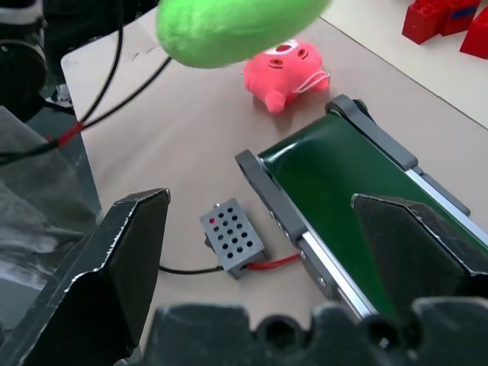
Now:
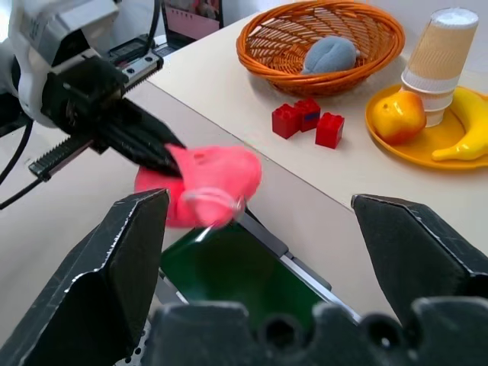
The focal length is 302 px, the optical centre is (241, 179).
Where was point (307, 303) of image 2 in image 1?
hidden
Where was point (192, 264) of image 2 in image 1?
[299, 164]
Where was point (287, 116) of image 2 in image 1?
[428, 10]
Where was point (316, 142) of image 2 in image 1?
[462, 50]
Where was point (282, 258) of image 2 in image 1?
[408, 172]
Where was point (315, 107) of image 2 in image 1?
[472, 0]
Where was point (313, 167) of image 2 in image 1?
[451, 80]
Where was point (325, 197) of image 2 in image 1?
[461, 117]
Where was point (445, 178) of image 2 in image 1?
out of view
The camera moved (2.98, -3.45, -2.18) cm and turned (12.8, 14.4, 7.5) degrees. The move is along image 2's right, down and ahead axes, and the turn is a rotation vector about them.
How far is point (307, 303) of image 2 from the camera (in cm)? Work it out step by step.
In image 1: hidden, so can't triangulate
Estimated depth ≈ 23.3 cm
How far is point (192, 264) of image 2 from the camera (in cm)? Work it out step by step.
In image 1: (299, 164)
Lens distortion: small
Without the rotation = (299, 164) rotated by (-12.8, -14.4, -7.5) degrees = (225, 229)
Shift in y = 229 - 264 = -35 px
Pixels from centre = 229 - 179 = 50 px
Depth = (focal length · move down - pixels from centre · move ahead) / shift = (302 · (-3.45) - 50 · (-2.18)) / (-35) = (-1041.9 - (-109)) / (-35) = -932.9 / (-35) = 26.7 cm
